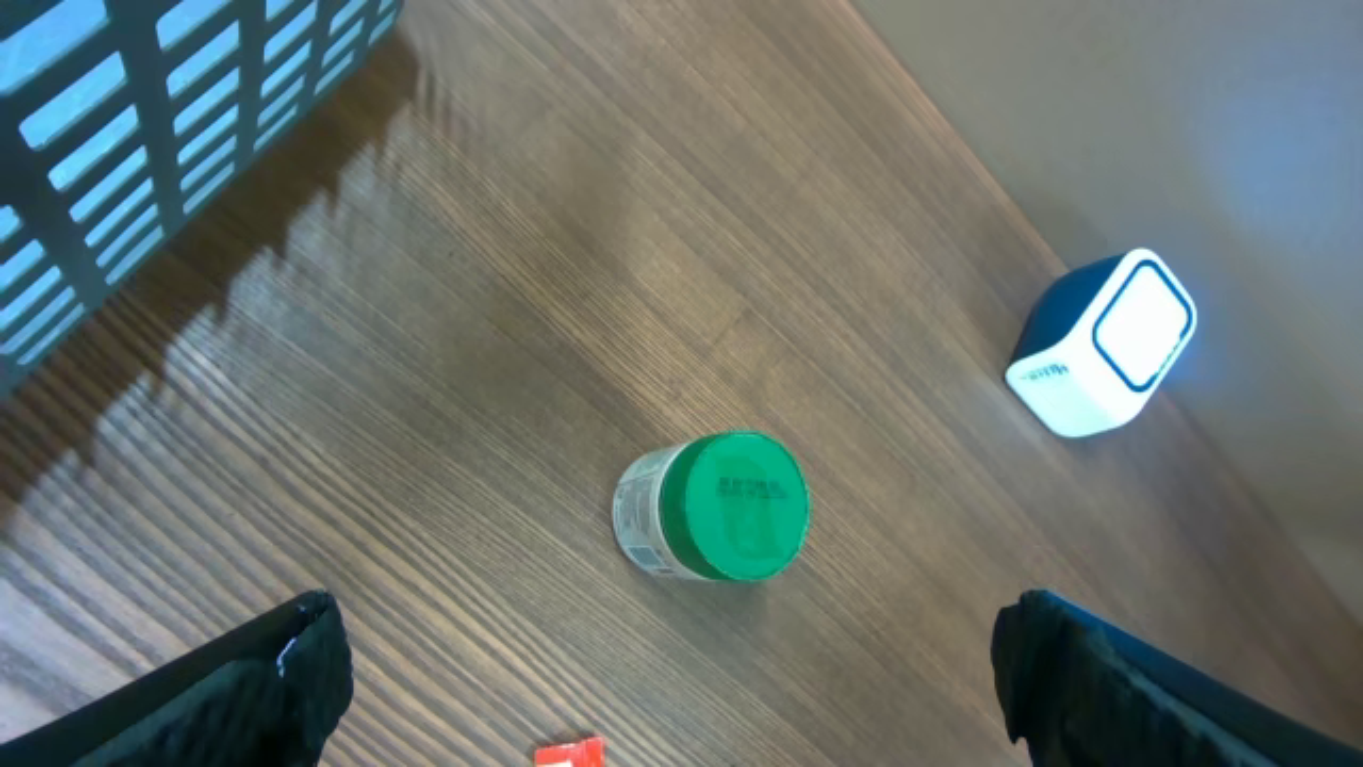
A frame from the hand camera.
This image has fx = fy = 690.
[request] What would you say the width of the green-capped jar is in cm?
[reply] 6.1
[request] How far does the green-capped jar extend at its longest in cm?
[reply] 9.7
